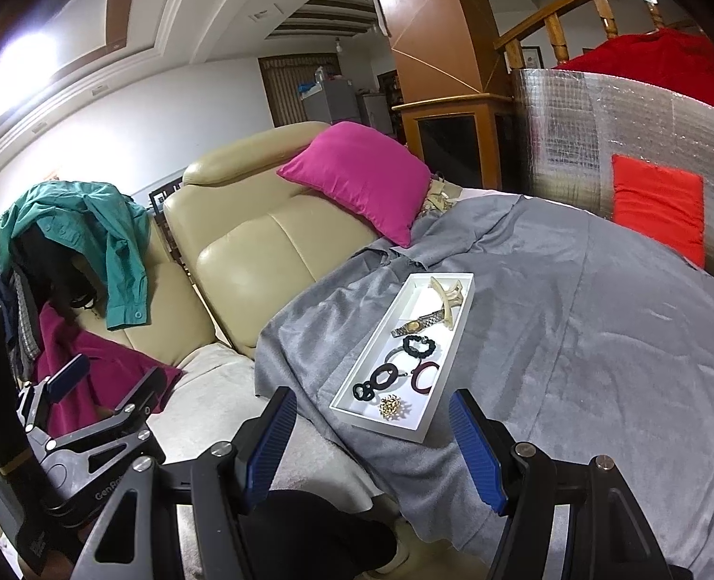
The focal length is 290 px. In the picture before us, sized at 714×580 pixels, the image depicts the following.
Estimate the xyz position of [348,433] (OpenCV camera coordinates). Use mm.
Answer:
(-15, 222, 413)

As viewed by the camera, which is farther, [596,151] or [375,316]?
[596,151]

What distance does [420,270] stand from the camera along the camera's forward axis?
0.704 m

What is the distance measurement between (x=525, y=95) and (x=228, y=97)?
396.7 cm

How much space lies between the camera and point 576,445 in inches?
9.66

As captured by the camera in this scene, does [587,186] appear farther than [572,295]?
Yes

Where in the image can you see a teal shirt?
(100, 227)

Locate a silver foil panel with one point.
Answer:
(602,136)

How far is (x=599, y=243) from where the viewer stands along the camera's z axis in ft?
1.868

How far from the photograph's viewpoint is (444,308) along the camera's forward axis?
0.487 meters

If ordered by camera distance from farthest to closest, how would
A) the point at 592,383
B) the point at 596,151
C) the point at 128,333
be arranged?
the point at 596,151, the point at 128,333, the point at 592,383

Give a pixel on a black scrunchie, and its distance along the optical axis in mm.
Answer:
[419,345], 476 mm

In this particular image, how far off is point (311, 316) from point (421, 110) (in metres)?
0.955

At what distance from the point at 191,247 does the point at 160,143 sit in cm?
346.6

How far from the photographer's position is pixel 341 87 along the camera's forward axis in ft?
12.128

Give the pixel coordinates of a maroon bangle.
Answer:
[423, 377]

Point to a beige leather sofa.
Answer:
[251,245]

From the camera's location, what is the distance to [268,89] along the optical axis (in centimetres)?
352.5

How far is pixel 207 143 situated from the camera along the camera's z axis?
10.582ft

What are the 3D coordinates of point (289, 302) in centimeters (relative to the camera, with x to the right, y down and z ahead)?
(-15.5, 2.7, 65.7)

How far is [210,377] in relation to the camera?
54.8cm

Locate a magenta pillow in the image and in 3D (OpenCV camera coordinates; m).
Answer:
[365, 179], at (0.020, -0.284, 0.709)

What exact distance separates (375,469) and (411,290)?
353mm
